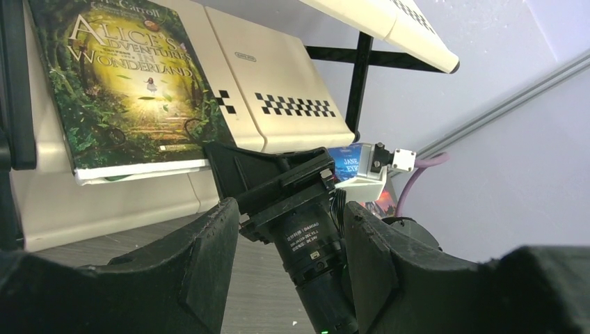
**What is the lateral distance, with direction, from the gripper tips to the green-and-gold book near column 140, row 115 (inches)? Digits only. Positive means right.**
-5.3

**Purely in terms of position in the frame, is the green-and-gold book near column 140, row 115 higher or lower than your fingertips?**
higher

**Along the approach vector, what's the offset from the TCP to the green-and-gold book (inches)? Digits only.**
4.9

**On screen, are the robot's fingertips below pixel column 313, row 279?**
no

